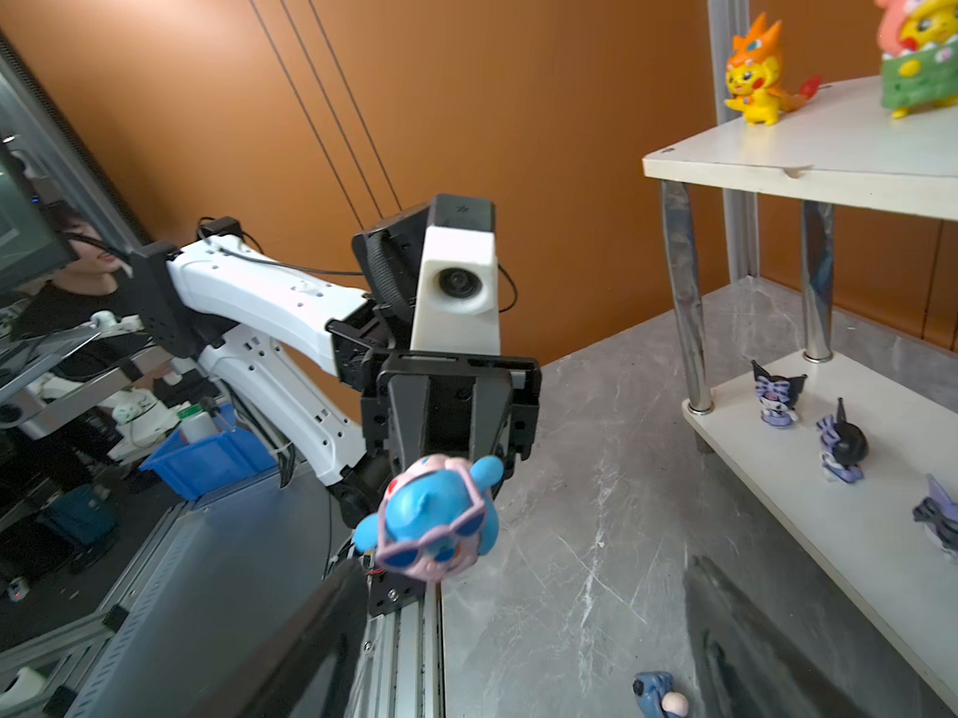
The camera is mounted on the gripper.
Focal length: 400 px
How far forward, along the gripper's axis, is the blue-and-pink toy at (431, 529) from the tips of the jaws in mm? about 16mm
How far forward, along the gripper's axis, is the orange spiky creature from the tips of the jaws in mm? about 295mm
how far left-right is the blue-and-pink toy at (431, 529) relative to the hand
[mm] left 24mm
To have my jaws aim straight at the orange spiky creature, which way in my camera view: up or down? up
left or right for the orange spiky creature right
